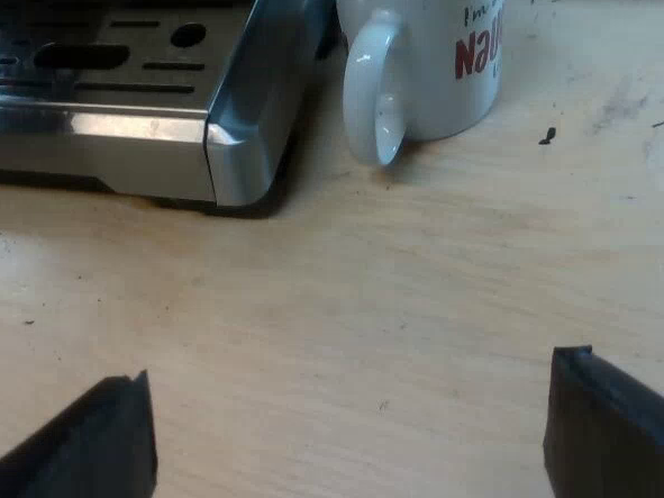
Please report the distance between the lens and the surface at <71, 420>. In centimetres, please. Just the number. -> 9
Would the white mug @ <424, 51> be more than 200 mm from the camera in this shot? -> Yep
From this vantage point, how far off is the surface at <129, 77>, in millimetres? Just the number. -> 345
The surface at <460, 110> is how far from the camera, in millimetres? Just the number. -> 352
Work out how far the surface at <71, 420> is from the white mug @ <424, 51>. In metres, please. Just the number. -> 0.26
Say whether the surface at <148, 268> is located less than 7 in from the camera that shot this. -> Nope
